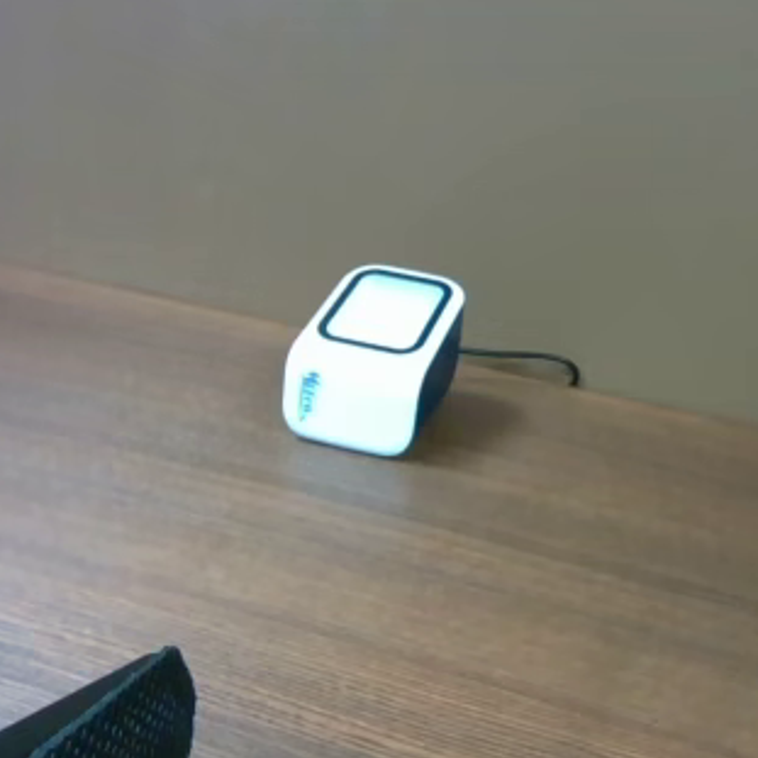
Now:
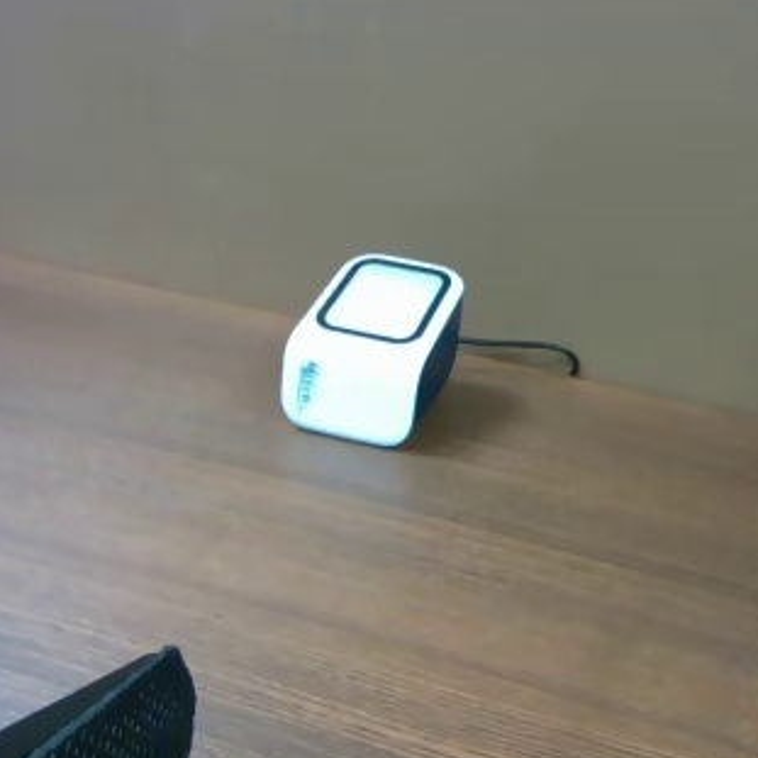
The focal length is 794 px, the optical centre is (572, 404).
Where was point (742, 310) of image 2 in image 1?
[741, 321]
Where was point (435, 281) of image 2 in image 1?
[436, 292]
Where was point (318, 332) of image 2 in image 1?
[319, 342]
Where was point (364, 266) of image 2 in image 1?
[365, 277]
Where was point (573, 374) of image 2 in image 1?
[574, 384]
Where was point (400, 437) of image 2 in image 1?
[401, 447]
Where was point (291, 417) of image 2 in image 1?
[292, 428]
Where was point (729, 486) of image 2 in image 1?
[729, 496]
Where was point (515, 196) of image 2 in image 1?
[516, 207]
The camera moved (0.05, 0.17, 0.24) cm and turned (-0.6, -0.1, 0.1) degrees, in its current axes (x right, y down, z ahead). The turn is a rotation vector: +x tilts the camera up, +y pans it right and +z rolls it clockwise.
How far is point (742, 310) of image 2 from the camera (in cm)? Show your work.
Same point in image 1: (741, 321)
Lens distortion: small
With the camera's turn undone = (741, 321) rotated by (0.6, 0.1, -0.1) degrees = (742, 312)
Shift in y = 312 - 310 = 2 px, too small to triangulate
Estimated depth: about 60.2 cm
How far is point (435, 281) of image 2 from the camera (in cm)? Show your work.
Same point in image 1: (436, 292)
Lens distortion: small
With the camera's turn undone = (436, 292) rotated by (0.6, 0.1, -0.1) degrees = (437, 284)
Shift in y = 284 - 281 = 3 px, too small to triangulate
Estimated depth: about 54.9 cm
